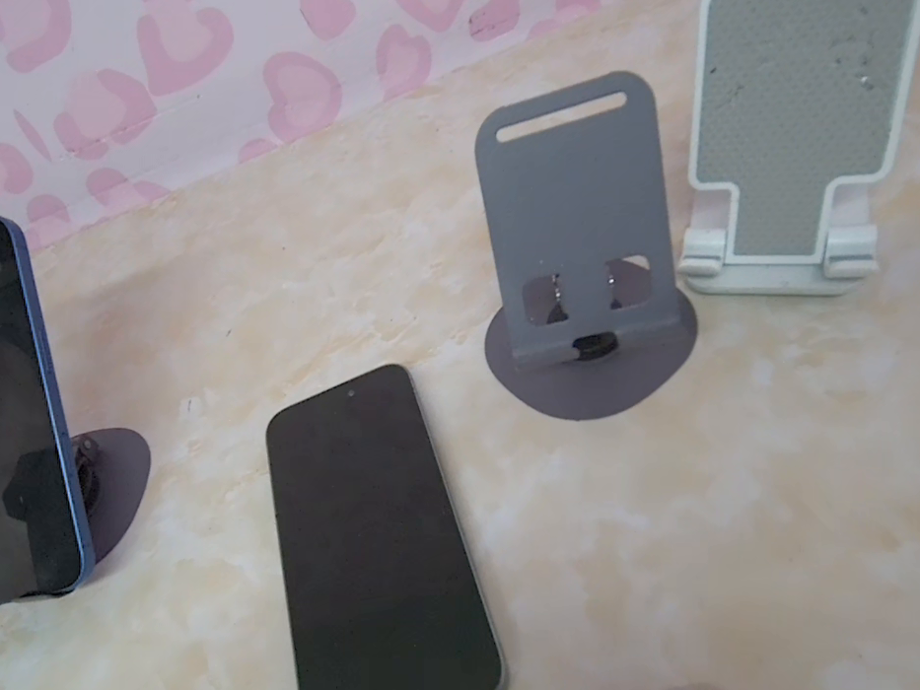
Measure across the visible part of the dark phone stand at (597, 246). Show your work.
True span ~ 5.8 cm
Edge pixels: (496, 266), (668, 233)
Span in pixels = sqrt((668 - 496)**2 + (266 - 233)**2) = 175 px
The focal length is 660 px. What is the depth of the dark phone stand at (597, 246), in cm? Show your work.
Depth = focal length * true span / span in pixels = 660 * 5.8 / 175 = 21.9 cm
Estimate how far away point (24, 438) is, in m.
0.271
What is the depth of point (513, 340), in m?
0.241
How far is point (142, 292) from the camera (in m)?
0.421
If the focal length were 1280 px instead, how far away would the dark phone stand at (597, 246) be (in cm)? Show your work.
Depth = focal length * true span / span in pixels = 1280 * 5.8 / 175 = 42.4 cm
